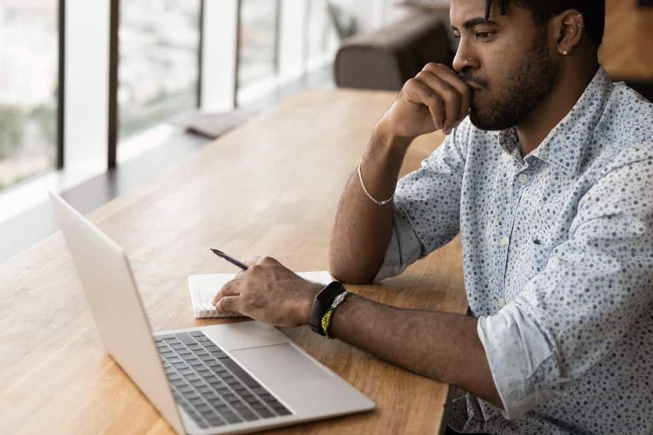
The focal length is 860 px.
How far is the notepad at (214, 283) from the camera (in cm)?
132.9
